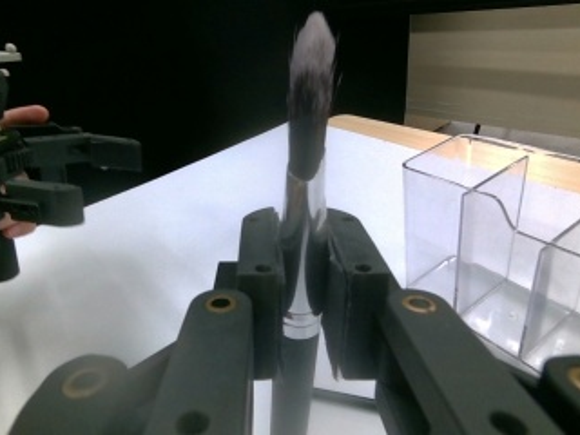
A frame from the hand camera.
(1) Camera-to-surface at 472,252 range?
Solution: 22.4 centimeters
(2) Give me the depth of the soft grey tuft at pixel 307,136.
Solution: 7.3 centimeters
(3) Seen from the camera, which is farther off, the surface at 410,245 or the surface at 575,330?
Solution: The surface at 410,245
